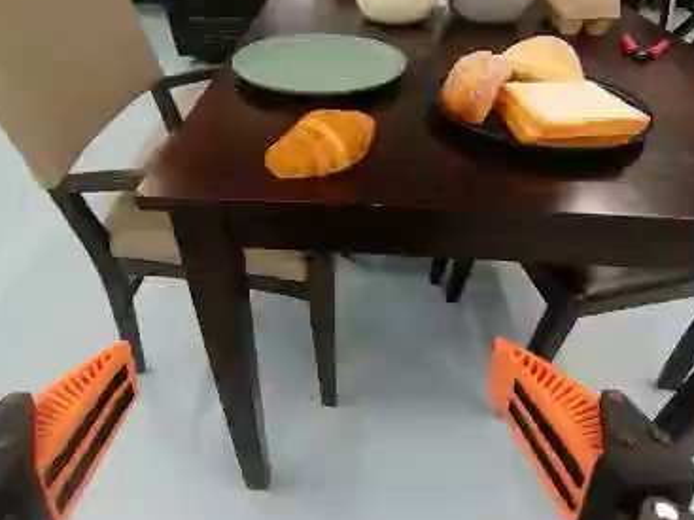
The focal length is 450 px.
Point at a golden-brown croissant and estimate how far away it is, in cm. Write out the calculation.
Pixel: (320, 142)
Edges: (273, 144), (371, 144)
Apparent size = 371 - 273 = 98 px
True size ≈ 10.4 cm
Distance = focal length · true size / apparent size = 450 · 10.4 / 98 = 47.8 cm
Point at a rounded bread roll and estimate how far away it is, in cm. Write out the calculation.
Pixel: (475, 87)
Edges: (450, 70), (496, 96)
Apparent size = √((496 - 450)² + (96 - 70)²) = 53 px
True size ≈ 6.2 cm
Distance = focal length · true size / apparent size = 450 · 6.2 / 53 = 52.6 cm
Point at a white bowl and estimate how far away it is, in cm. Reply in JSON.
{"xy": [396, 8], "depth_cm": 83.3}
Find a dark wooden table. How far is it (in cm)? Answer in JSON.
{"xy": [522, 214], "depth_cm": 41.3}
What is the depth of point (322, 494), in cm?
90.8
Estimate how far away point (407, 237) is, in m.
0.442
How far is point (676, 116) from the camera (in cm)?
55.7
